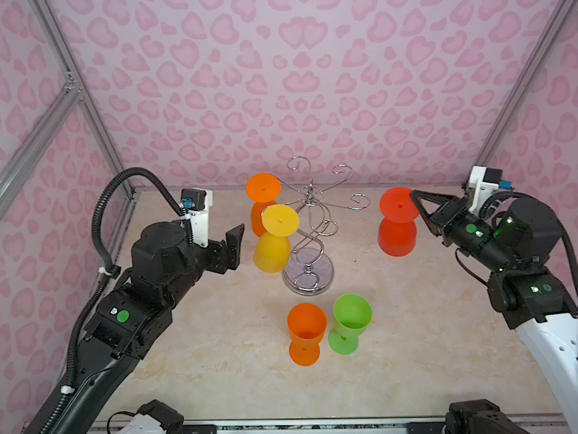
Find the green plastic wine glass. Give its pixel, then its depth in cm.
(353, 313), 82.4 cm
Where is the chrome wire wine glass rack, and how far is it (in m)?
(309, 269), 0.995 m
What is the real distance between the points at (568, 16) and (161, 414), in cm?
121.5
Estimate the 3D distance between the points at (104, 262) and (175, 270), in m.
0.098
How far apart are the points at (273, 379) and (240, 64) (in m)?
0.797
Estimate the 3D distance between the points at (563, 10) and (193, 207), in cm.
94.1
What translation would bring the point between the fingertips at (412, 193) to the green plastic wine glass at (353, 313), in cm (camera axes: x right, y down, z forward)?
-7.7, 26.7, 15.9
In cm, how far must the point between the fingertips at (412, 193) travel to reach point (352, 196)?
12.2
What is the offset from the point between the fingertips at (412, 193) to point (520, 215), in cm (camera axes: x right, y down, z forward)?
8.3, 4.3, -17.8
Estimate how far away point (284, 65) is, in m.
0.948
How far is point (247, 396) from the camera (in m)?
0.810
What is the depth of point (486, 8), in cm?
84.2
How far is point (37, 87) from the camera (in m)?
0.828
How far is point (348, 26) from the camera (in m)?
0.876
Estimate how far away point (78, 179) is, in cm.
99.4
